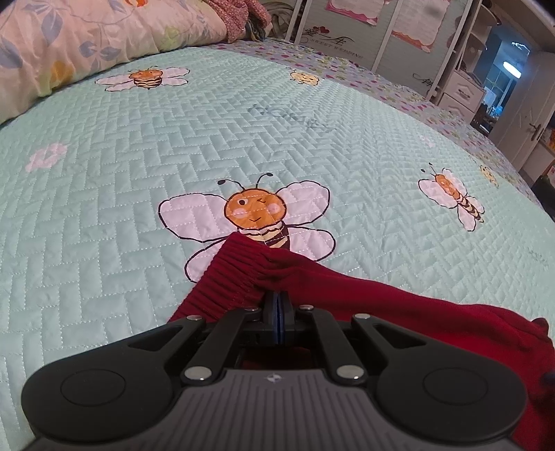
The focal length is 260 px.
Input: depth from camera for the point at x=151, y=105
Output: Around 29.0 cm
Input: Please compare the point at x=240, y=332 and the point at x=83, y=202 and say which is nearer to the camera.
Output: The point at x=240, y=332
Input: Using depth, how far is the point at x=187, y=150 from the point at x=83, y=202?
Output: Around 11.3 cm
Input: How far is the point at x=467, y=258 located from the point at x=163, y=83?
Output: Around 50.6 cm
